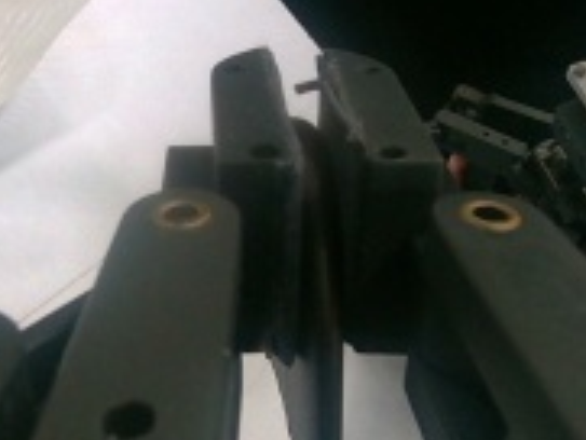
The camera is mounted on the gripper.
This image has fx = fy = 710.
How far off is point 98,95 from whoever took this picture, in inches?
roughly 14.6 in
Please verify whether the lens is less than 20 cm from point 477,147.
no
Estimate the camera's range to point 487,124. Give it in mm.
roughly 376 mm
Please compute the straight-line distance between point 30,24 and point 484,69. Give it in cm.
roughly 106.9 cm
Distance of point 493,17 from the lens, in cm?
roughly 117.3 cm
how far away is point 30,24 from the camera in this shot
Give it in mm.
roughly 245 mm
